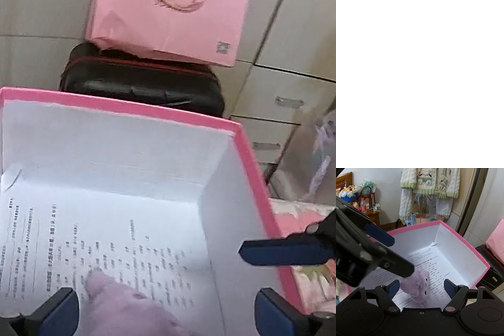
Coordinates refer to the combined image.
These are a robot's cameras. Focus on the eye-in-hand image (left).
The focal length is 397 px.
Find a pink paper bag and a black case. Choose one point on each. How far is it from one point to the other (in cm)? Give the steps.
Pink paper bag: at (174, 9), depth ≈ 73.5 cm
Black case: at (142, 80), depth ≈ 78.8 cm
Difference across the image ≈ 15.5 cm
Depth difference = 78.8 − 73.5 = 5.3 cm
Total distance = √(difference across the image² + depth difference²) = √(15.5² + 5.3²) = 16.4 cm
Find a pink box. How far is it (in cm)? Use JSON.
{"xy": [105, 102], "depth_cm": 29.9}
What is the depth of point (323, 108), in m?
1.183
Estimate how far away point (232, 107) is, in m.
1.134
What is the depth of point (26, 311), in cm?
27.5
